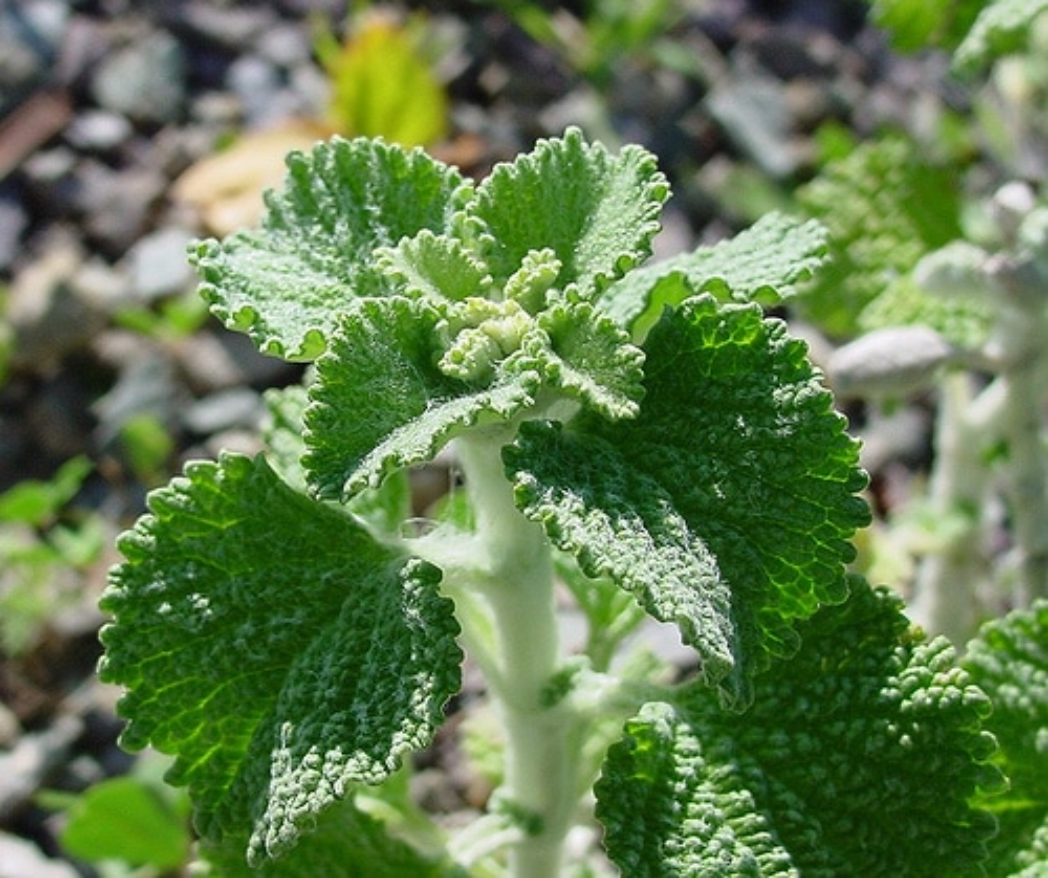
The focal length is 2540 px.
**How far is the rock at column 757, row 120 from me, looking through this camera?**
Around 40.1 centimetres

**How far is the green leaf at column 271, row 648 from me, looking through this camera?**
Around 23.1 centimetres

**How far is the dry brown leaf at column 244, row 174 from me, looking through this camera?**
Around 38.3 centimetres

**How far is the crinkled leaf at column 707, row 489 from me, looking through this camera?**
Around 22.3 centimetres

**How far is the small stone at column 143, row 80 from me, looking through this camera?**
Around 40.3 centimetres

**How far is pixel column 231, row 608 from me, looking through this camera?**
Around 23.2 centimetres

